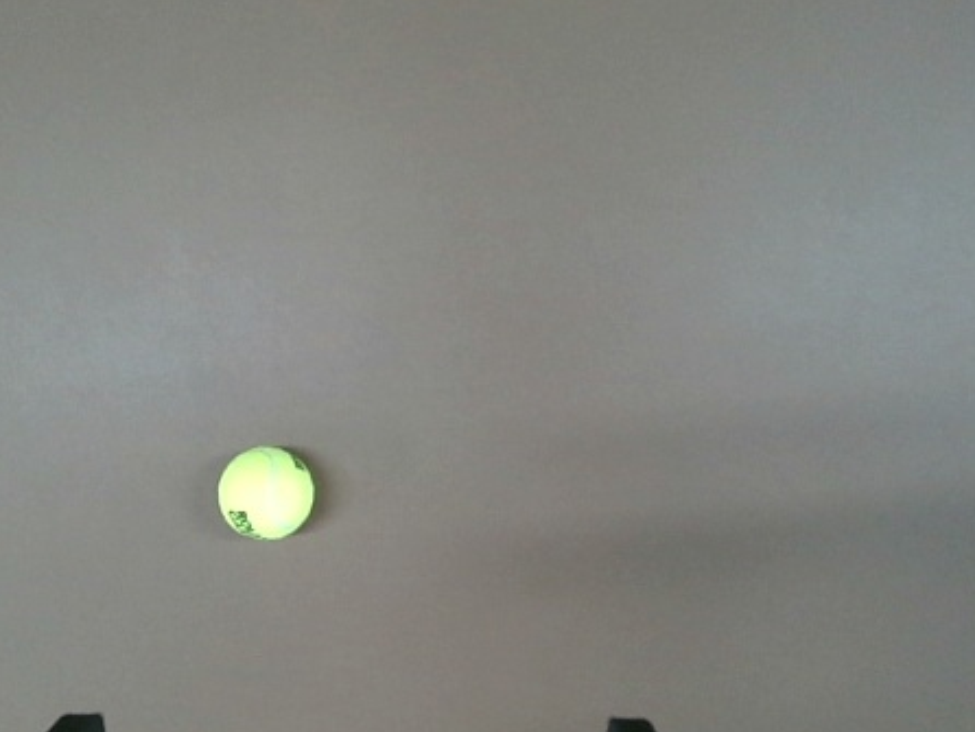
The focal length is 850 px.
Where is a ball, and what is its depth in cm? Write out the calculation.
Pixel: (267, 486)
Endpoints: (219, 492), (313, 492)
Apparent size = 313 − 219 = 94 px
Actual size ≈ 6.7 cm
Depth = focal length × actual size ÷ apparent size = 850 × 6.7 ÷ 94 = 60.6 cm
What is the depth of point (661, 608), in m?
0.658
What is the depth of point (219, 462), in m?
0.649
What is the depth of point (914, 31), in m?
0.619
